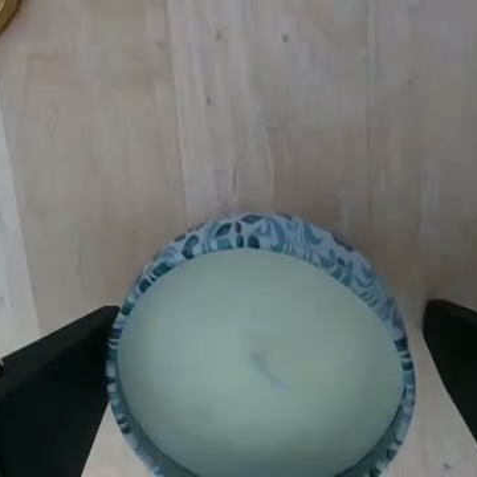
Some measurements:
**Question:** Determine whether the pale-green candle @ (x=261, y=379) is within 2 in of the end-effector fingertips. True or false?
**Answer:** True.

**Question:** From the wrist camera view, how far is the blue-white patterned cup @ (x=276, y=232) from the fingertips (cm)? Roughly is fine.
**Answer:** The straight-line distance between the gripper tips and the blue-white patterned cup @ (x=276, y=232) is 4 cm.

